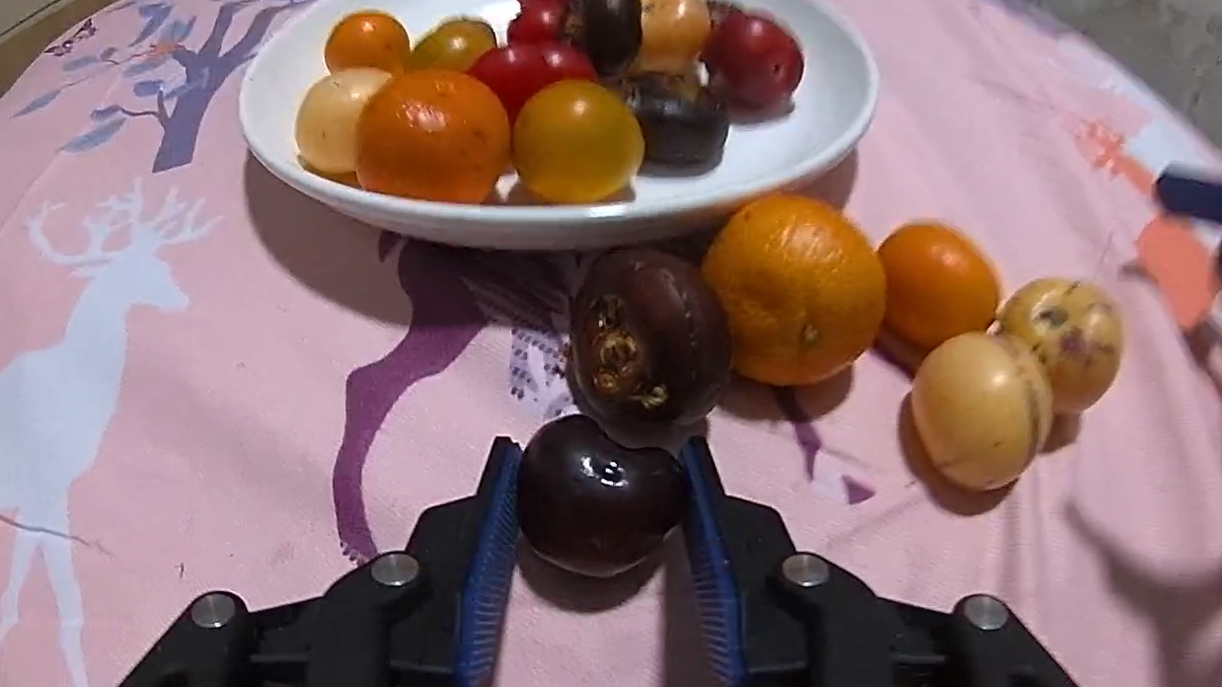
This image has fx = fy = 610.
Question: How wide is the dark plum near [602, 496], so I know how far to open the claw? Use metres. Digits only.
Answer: 0.031

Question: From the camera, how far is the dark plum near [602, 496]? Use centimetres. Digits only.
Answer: 10.6

